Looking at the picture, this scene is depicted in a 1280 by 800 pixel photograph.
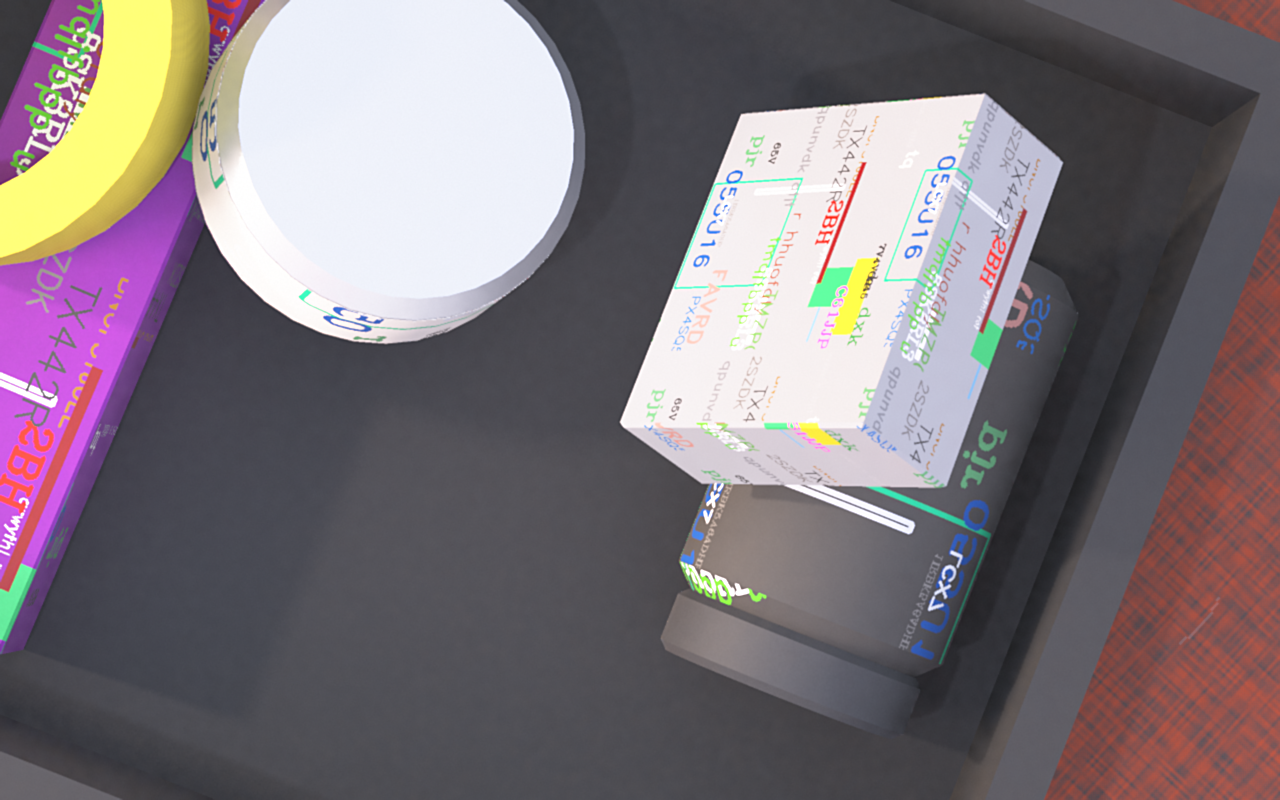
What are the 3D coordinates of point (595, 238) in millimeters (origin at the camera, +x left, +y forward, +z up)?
(11, 926, 39)

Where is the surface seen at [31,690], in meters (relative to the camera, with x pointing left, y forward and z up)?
(0.145, 0.922, -0.069)

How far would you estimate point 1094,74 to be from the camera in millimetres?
918

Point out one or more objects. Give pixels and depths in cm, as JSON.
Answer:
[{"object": "box", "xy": [844, 294], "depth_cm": 81.6}]

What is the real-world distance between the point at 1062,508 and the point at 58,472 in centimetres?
23.7

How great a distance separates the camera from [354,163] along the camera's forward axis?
0.858 meters

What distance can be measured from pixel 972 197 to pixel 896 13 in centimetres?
12.4

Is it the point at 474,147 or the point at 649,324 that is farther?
the point at 649,324

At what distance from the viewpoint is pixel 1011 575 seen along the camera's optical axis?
0.924 meters

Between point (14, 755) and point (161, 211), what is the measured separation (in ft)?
0.428

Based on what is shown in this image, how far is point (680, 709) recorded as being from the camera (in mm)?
923

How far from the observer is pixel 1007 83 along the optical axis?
92.8cm

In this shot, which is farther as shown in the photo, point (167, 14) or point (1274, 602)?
point (1274, 602)

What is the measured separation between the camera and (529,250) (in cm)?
86.7

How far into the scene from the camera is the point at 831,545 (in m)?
0.859

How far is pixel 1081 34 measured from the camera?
2.856ft

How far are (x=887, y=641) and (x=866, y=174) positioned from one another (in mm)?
107
